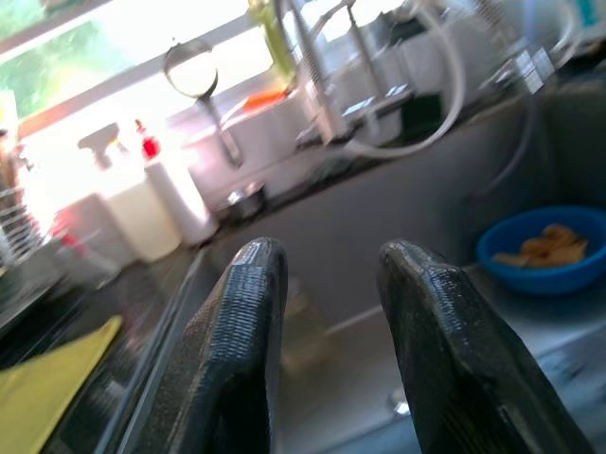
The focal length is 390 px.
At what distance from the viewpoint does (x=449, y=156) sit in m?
0.549

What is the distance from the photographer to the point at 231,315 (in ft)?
0.204

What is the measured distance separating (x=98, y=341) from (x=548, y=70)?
20.20 inches

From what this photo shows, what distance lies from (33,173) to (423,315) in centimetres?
66.3

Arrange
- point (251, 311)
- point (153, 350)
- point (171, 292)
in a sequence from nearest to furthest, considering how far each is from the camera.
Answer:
point (251, 311)
point (153, 350)
point (171, 292)

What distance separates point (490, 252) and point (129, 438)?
503 millimetres

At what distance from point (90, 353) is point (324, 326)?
325 mm

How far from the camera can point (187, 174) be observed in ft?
1.791

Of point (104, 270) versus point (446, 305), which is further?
point (104, 270)

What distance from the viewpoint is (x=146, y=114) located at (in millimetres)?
543

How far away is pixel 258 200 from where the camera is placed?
1.814 feet

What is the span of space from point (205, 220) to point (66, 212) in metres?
0.227

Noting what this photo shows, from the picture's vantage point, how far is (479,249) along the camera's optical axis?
55.1 cm

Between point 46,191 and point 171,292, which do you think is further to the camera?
point 46,191

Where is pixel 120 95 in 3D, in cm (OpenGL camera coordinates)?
(-28.1, 19.7, -56.3)

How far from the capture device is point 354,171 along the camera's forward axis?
1.789 feet

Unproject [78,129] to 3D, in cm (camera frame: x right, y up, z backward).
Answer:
(-34.9, 14.7, -56.7)

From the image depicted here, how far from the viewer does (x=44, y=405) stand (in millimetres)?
294

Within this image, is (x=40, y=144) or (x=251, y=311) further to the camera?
(x=40, y=144)

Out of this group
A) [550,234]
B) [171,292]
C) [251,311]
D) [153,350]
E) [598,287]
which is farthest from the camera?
[550,234]

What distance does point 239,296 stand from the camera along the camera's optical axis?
6.6 cm

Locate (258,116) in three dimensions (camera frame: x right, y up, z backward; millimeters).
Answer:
(-74, 168, -577)

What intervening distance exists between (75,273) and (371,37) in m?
0.603
